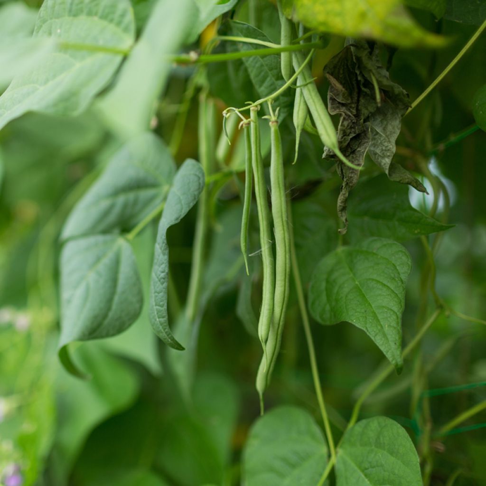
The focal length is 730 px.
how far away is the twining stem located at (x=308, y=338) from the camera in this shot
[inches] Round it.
17 in.
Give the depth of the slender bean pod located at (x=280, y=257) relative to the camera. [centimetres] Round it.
36 cm.
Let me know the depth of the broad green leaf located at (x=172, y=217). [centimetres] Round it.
39 cm.
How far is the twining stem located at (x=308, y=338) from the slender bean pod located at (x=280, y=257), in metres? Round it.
0.09 m.
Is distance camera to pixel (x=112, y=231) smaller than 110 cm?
Yes.
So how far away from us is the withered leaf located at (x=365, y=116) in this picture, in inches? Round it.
15 in.
